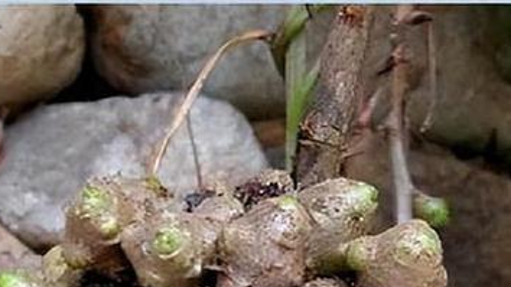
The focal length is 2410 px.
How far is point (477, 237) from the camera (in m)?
0.984
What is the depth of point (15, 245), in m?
0.859
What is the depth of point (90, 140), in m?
0.886
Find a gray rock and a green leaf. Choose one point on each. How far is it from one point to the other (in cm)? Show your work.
Gray rock: at (106, 149), depth ≈ 88.5 cm
Green leaf: at (292, 32), depth ≈ 82.6 cm
Offset in the image plane ≈ 7.8 cm
Depth offset = 88.5 - 82.6 = 5.9 cm
Total distance = sqrt(offset in the image plane^2 + depth offset^2) = sqrt(7.8^2 + 5.9^2) = 9.8 cm
